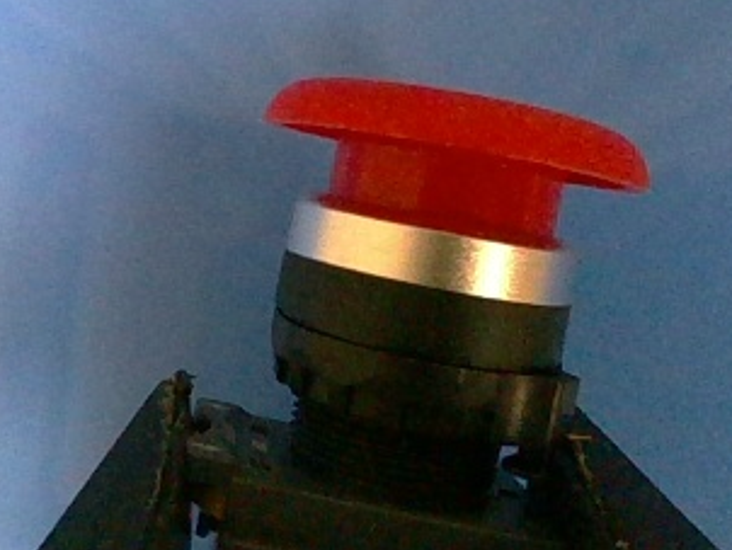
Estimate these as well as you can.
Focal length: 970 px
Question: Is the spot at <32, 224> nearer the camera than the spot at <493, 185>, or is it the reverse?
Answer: spot at <493, 185>

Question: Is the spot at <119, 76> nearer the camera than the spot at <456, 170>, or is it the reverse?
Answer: spot at <456, 170>

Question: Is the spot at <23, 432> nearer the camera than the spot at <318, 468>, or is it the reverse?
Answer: spot at <318, 468>

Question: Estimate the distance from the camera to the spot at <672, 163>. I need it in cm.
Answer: 13

